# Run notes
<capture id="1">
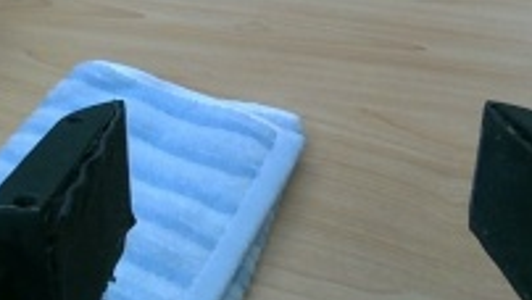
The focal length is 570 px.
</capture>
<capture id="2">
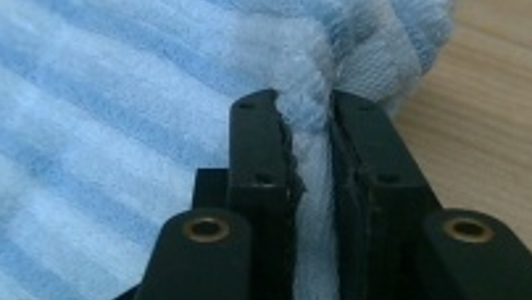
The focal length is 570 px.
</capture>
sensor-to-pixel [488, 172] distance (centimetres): 13.2
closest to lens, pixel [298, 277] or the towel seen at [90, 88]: pixel [298, 277]
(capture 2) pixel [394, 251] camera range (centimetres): 7.6
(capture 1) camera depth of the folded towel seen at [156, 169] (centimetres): 25.5
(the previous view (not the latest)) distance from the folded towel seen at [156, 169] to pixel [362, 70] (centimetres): 12.9
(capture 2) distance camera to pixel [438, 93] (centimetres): 14.3
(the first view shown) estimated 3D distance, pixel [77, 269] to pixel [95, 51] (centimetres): 28.7
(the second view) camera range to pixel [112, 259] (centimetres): 9.4
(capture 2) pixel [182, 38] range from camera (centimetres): 11.5
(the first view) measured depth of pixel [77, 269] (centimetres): 7.5
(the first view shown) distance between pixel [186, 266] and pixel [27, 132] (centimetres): 10.9
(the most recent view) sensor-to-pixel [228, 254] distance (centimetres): 6.6
